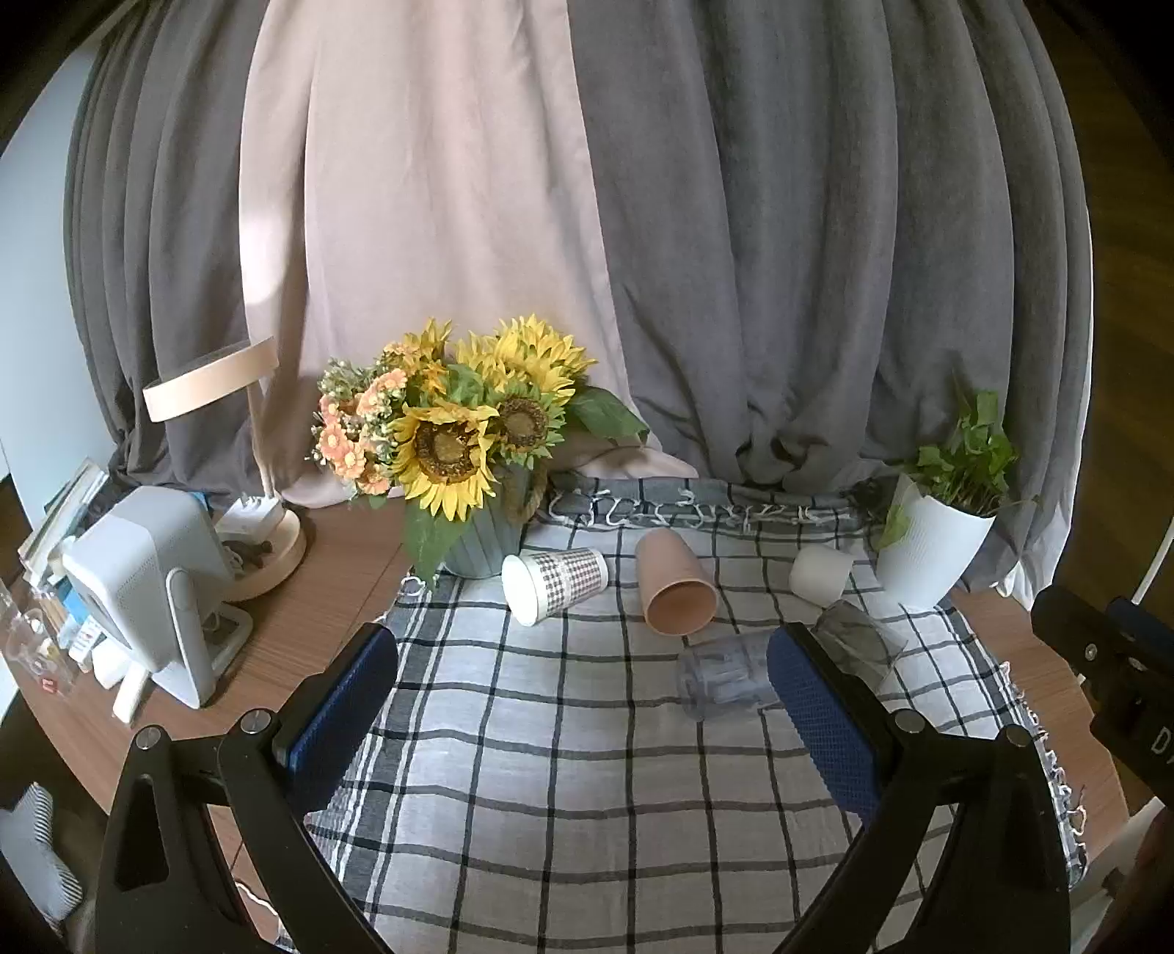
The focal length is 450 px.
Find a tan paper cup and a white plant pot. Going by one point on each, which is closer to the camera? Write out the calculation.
Tan paper cup: at (690, 604), depth ≈ 44.5 cm
White plant pot: at (943, 538), depth ≈ 38.1 cm
Compare the depths: 38.1 < 44.5
Closer to the camera: white plant pot
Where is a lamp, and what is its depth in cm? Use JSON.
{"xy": [230, 369], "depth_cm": 35.2}
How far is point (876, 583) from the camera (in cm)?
49.2
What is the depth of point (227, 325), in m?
0.511
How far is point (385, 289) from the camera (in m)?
0.443
